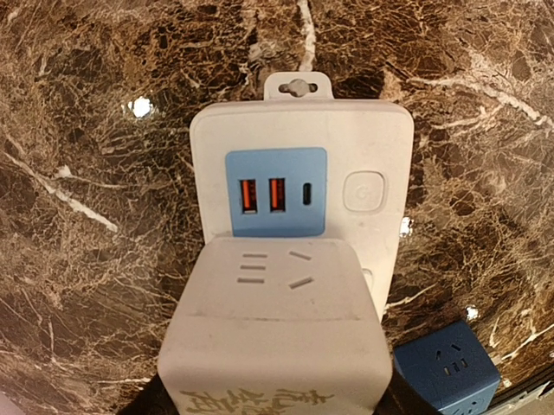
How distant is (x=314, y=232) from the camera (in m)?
0.108

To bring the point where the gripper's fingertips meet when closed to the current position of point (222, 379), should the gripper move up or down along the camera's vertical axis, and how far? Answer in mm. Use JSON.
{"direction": "up", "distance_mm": 16}

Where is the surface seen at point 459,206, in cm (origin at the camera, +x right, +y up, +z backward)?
(10.3, 0.1, -13.9)

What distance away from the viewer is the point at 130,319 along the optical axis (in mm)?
168

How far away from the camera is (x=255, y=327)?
6.6 centimetres

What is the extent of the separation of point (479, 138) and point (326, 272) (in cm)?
11.3

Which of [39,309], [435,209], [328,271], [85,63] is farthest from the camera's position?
[39,309]

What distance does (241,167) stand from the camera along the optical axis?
3.84 inches

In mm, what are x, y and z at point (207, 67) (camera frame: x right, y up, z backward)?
(-26, 58, -111)

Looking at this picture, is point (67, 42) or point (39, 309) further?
point (39, 309)

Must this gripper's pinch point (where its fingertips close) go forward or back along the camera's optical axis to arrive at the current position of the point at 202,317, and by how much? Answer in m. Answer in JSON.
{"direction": "back", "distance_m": 0.023}

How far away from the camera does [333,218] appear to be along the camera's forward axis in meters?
0.106

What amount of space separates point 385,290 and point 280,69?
0.342 ft

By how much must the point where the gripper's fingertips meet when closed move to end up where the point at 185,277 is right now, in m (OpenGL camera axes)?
(-0.048, 0.016, -0.061)

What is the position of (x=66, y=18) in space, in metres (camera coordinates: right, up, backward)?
(-0.095, 0.088, -0.096)

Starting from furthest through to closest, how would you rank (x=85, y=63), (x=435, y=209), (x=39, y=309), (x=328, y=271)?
(x=39, y=309) → (x=435, y=209) → (x=85, y=63) → (x=328, y=271)

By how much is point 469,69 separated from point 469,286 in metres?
0.137

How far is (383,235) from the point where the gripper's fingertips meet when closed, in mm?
63

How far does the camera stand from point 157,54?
107mm

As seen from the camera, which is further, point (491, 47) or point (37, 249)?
point (37, 249)

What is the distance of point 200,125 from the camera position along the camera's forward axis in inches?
3.65

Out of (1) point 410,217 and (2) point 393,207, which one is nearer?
(2) point 393,207

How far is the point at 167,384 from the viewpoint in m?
0.060

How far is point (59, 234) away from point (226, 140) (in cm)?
12.4

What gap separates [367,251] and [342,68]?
0.076 meters

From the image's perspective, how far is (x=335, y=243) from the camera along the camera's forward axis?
100mm

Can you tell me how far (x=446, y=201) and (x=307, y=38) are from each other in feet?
0.349
